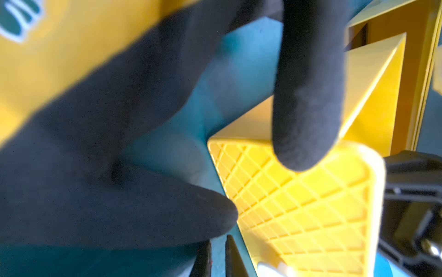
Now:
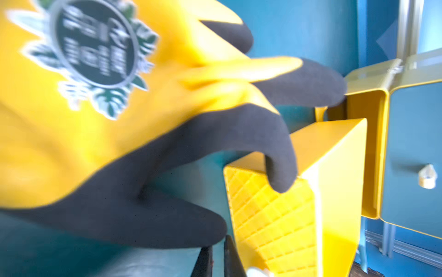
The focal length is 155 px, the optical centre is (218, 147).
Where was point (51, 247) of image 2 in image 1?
out of view
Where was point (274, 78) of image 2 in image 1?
out of view
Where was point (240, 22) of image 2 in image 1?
out of view
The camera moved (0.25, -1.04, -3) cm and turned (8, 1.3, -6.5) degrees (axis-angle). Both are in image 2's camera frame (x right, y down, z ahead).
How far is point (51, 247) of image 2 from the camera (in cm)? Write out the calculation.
In image 1: out of view, so can't triangulate
Estimated depth ≈ 6.4 cm
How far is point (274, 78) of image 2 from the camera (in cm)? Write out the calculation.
In image 1: out of view, so can't triangulate
Estimated depth ≈ 8.2 cm
